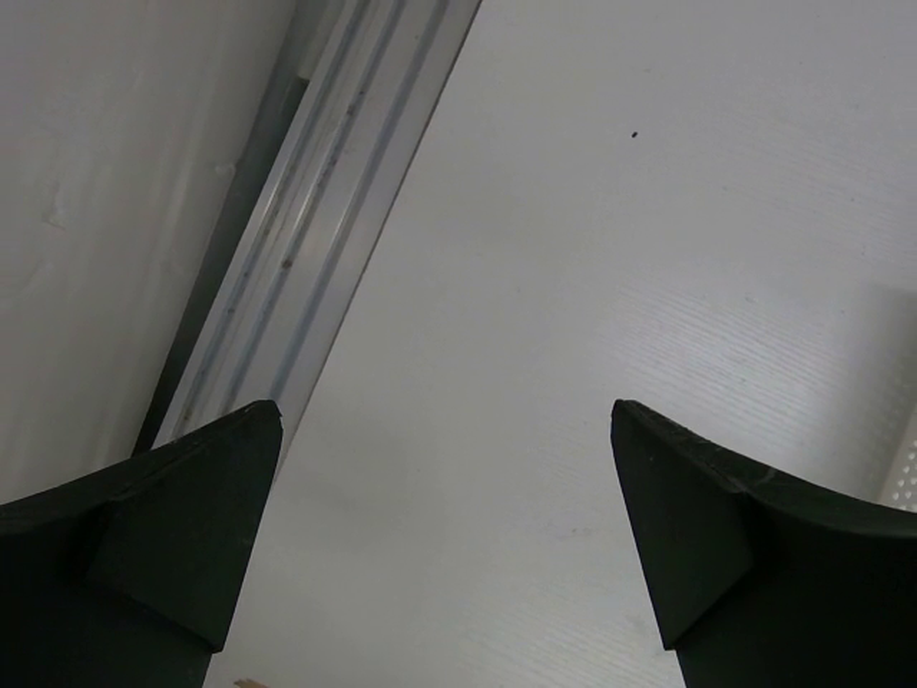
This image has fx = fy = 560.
Relative to the gripper, is the metal rail at (310, 242) on the left?
[A] No
[B] Yes
[B] Yes
Measured only along the gripper's pointing direction, how far away from the fingertips is the metal rail at (310, 242)?
[A] 13 cm
[B] 7 cm
[C] 44 cm
[D] 23 cm
[D] 23 cm
